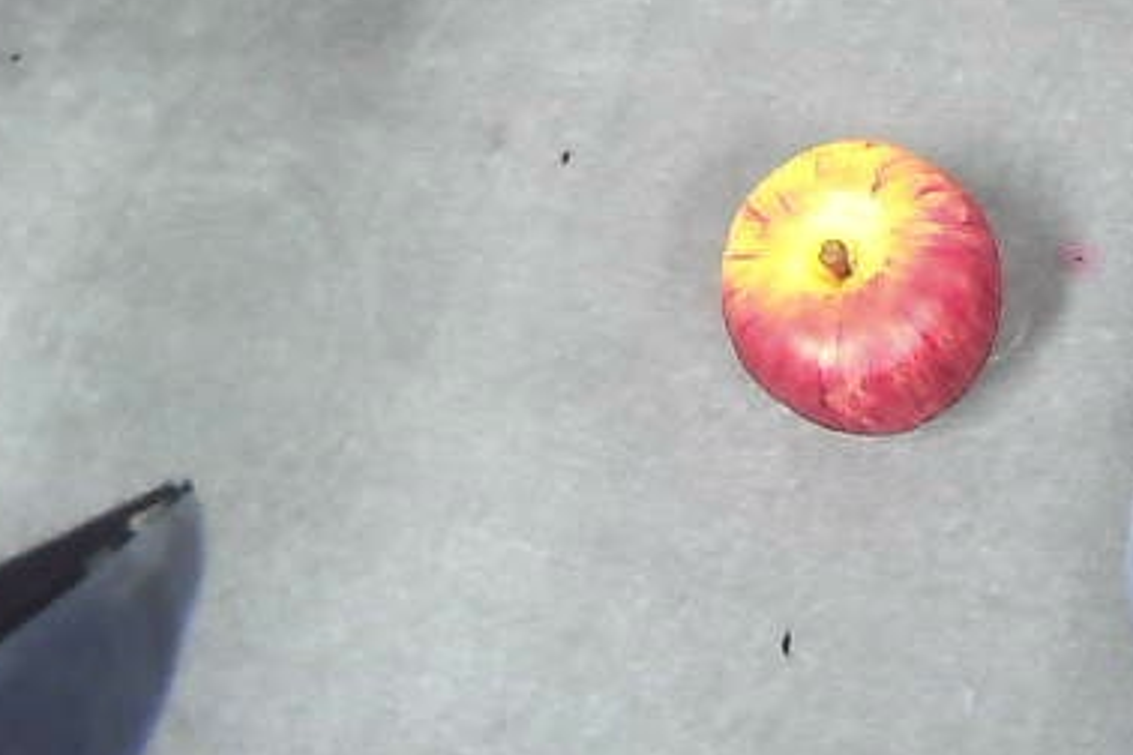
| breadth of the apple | 68 mm |
